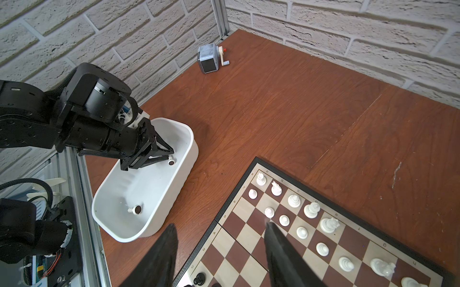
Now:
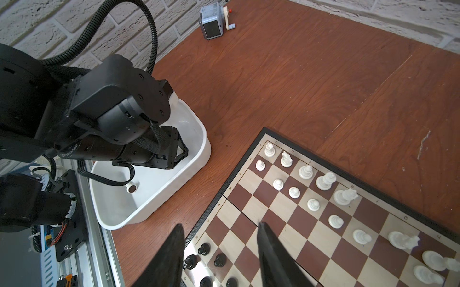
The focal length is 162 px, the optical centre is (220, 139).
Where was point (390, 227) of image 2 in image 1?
[371, 254]
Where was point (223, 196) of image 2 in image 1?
[218, 224]
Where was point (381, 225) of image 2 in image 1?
[364, 252]
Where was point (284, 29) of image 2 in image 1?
[272, 66]
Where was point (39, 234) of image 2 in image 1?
[30, 265]
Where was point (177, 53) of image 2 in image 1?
[177, 85]
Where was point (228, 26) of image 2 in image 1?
[223, 62]
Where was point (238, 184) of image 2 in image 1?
[232, 211]
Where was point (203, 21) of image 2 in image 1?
[200, 58]
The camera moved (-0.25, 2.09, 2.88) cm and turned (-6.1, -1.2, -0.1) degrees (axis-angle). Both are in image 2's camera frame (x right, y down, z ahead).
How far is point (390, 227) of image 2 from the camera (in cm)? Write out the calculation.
Match in image 1: (371, 254)
Lens distortion: small, but non-square pixels can throw off triangulation
Estimated depth ≈ 21.2 cm
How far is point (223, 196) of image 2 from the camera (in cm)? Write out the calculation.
Match in image 1: (218, 224)
Lens distortion: small, but non-square pixels can throw off triangulation
Estimated depth ≈ 28.9 cm
